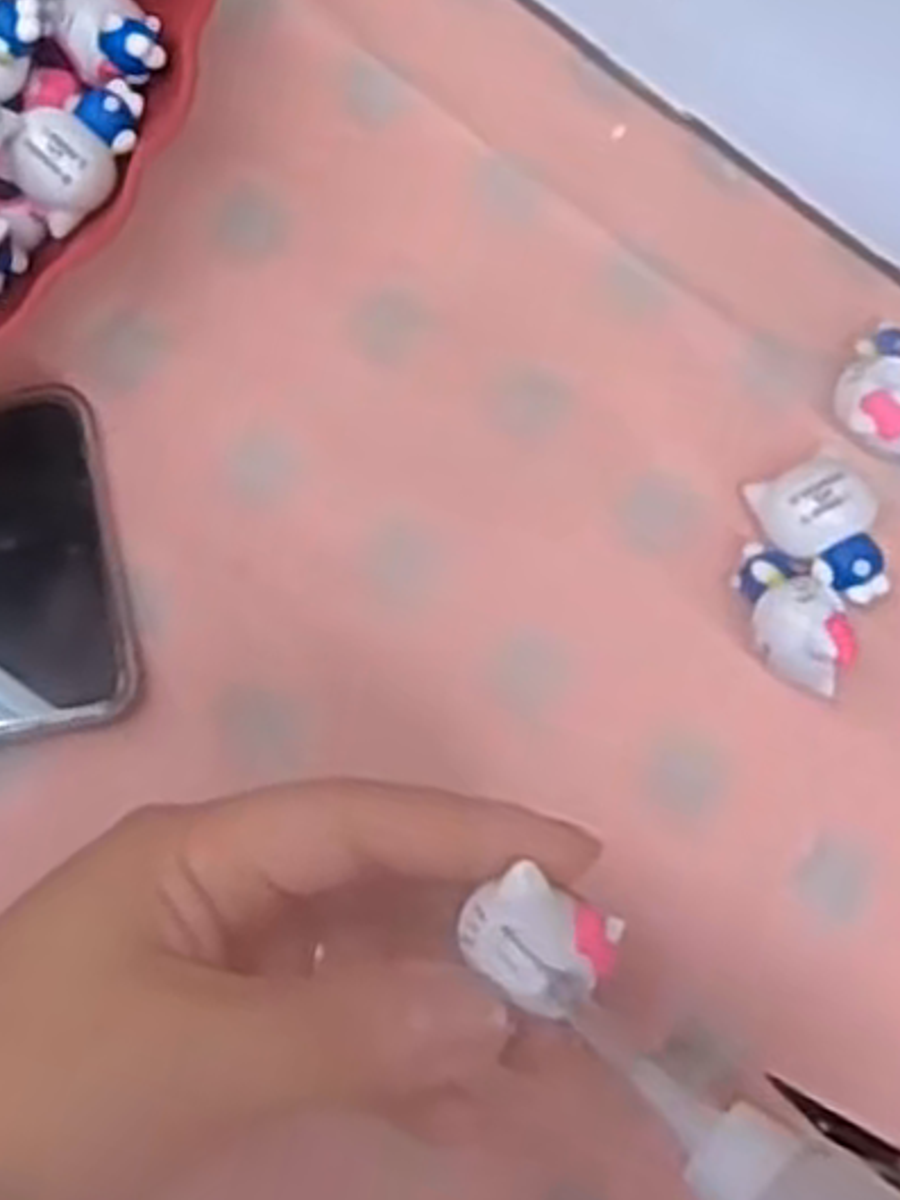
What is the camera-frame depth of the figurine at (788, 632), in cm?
36.4
